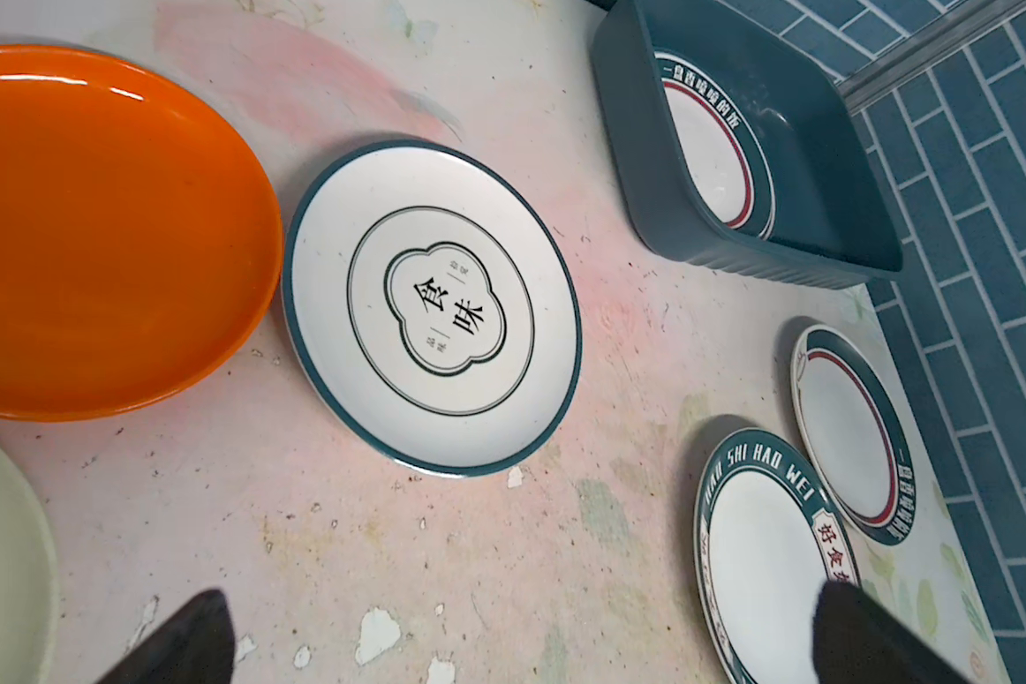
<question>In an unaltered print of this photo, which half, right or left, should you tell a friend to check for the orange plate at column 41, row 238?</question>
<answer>left</answer>
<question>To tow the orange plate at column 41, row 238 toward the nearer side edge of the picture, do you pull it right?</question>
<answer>no</answer>
